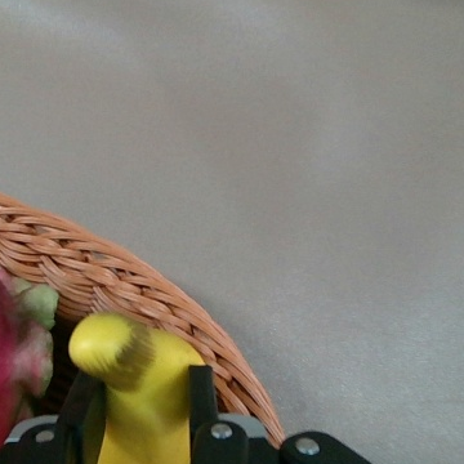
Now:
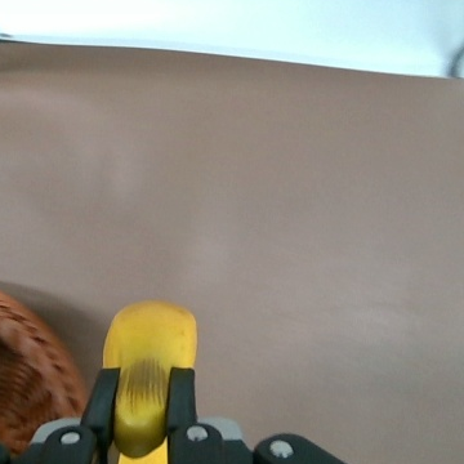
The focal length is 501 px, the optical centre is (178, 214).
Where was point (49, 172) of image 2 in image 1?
[233, 105]
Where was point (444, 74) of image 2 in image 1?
out of view
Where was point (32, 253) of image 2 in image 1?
[189, 226]
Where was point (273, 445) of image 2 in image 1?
on the gripper
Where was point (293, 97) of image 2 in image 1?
out of view
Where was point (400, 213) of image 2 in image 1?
out of view
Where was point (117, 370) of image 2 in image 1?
on the gripper
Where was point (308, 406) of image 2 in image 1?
out of view
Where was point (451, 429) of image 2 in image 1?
out of view
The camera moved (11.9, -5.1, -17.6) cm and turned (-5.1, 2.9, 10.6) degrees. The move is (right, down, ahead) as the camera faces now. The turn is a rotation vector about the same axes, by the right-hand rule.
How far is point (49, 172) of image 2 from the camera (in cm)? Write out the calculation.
Same point in image 1: (233, 105)
Lens distortion: small
Corrected for the turn = (233, 105) rotated by (5.1, -2.9, -10.6) degrees = (183, 52)
Disparity in x = 183 - 49 = 134 px
Pixels from centre = 183 - 178 = 5 px
Depth = (focal length * move right - pixels from centre * move ahead) / disparity = (501 * 11.9 - 5 * (-17.6)) / 134 = (5961.9 - (-88)) / 134 = 6049.9 / 134 = 45.1 cm
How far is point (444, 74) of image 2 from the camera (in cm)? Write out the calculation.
Same point in image 1: out of view, so can't triangulate
Depth ≈ 46.0 cm
